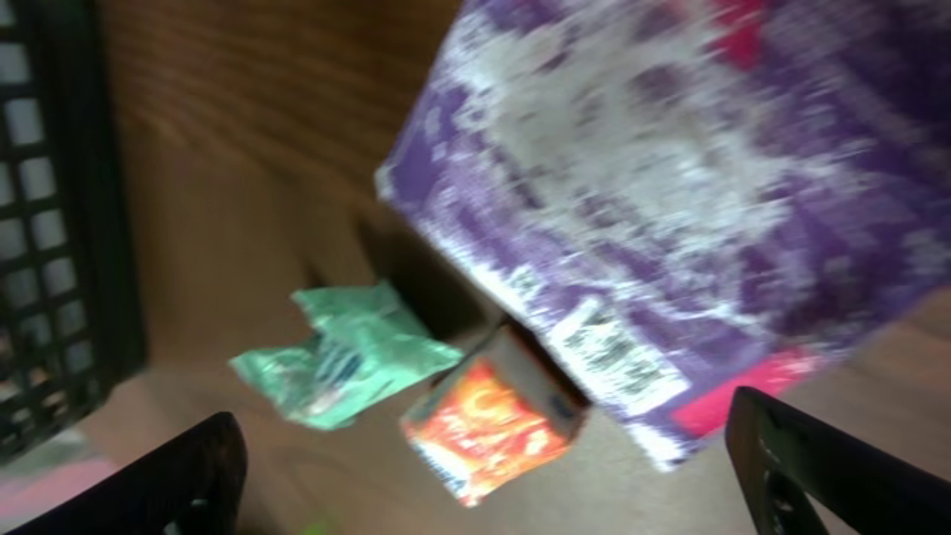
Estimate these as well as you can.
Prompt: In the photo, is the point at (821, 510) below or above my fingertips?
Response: below

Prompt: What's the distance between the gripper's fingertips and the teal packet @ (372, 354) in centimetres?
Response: 12.3 cm

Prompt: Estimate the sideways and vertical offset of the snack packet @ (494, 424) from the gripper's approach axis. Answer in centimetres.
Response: right 0.9 cm, down 6.6 cm

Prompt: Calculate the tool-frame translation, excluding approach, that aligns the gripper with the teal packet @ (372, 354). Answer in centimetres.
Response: left 4.4 cm, down 5.1 cm

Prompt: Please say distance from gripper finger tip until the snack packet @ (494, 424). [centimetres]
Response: 10.1 cm

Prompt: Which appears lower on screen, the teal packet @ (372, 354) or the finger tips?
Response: the finger tips

